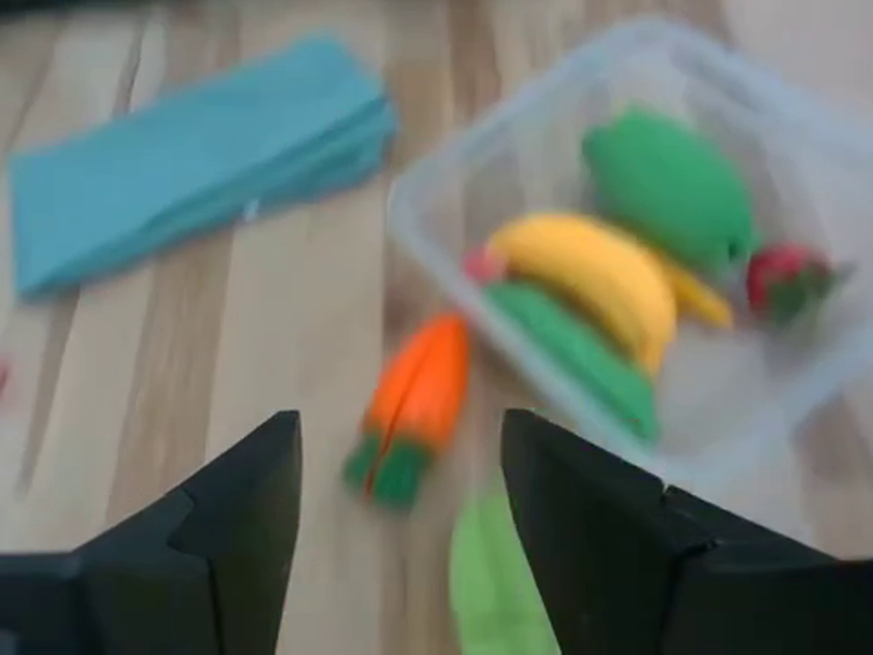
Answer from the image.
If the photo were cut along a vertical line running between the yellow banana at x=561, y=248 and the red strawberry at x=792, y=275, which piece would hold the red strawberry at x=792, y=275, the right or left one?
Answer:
Right
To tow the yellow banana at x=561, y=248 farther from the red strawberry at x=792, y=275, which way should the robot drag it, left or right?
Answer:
Left
